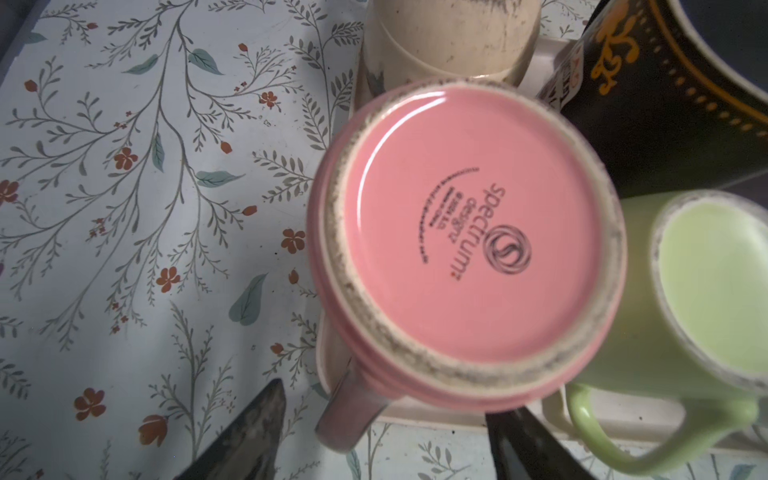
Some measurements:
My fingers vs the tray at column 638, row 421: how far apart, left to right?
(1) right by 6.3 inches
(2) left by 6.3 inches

1

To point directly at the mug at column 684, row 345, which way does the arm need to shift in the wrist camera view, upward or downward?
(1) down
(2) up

2

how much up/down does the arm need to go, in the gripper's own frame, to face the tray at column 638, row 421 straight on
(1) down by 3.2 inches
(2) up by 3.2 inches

1

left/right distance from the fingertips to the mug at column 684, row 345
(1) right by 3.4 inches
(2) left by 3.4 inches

1

